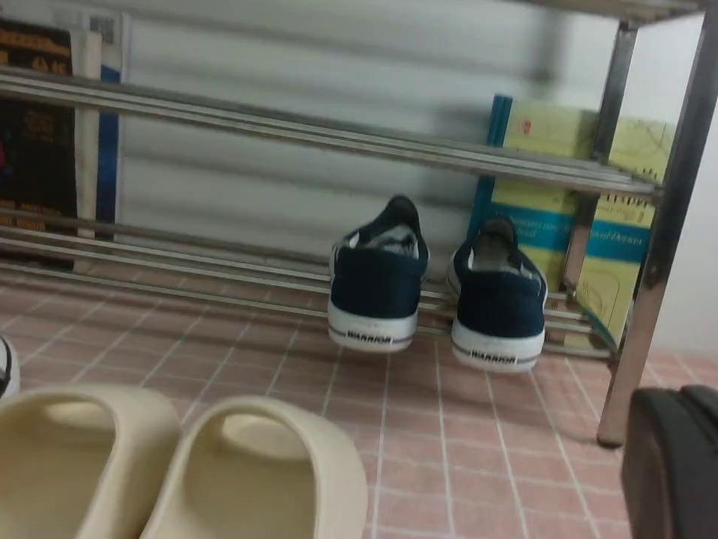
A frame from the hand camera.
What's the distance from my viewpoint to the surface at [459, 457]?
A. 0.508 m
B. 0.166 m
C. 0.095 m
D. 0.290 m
A.

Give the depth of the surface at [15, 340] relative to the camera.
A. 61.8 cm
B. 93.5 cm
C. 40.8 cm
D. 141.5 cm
A.

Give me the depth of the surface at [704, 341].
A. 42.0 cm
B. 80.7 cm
B.

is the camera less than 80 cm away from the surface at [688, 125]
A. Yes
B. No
A.

